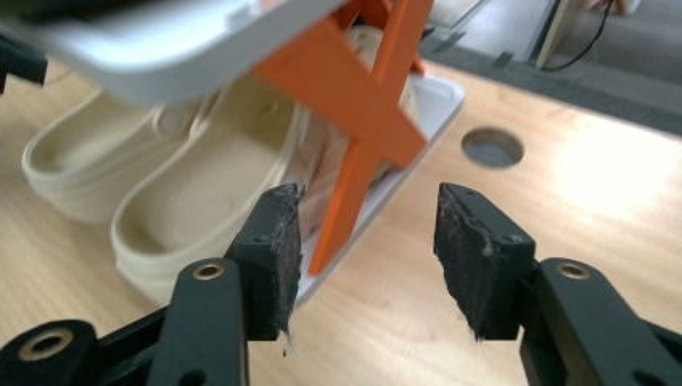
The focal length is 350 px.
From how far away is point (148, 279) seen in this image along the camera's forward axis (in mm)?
183

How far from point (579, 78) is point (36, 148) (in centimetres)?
162.7

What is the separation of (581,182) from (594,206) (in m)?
0.023

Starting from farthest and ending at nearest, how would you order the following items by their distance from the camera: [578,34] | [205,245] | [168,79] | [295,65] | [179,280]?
[578,34], [205,245], [295,65], [168,79], [179,280]

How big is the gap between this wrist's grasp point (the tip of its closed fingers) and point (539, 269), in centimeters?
5.4

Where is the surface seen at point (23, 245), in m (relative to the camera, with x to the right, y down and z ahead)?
(-0.252, 0.042, 0.276)

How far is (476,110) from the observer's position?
1.059 feet

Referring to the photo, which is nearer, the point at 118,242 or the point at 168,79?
the point at 168,79

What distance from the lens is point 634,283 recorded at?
0.212 m

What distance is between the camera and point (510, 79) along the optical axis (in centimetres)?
137.1

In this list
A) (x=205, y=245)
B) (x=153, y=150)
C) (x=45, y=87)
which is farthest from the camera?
(x=45, y=87)

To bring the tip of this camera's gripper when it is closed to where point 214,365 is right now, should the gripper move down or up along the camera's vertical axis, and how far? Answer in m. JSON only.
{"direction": "down", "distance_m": 0.017}

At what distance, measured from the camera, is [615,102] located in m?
1.236

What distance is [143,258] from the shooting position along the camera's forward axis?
17.7cm

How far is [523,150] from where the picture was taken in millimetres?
287

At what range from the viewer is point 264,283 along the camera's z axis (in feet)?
0.239

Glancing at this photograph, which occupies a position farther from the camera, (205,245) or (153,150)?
(153,150)

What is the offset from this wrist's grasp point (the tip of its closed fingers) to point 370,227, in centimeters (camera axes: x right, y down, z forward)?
(1.3, 1.9, 14.3)

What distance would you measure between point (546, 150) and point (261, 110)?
231mm

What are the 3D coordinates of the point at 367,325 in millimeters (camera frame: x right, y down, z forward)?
(17, 81, 212)

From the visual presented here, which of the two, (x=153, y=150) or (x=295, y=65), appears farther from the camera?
(x=153, y=150)

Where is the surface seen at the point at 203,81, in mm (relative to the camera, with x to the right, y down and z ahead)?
(-36, -29, 91)

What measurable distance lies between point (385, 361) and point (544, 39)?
160.4 centimetres

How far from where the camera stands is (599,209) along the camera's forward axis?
245mm

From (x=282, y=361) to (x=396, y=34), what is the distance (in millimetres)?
188

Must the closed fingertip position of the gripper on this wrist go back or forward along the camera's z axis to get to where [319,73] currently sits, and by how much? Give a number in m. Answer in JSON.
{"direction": "forward", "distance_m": 0.026}

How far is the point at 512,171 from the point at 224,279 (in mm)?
263
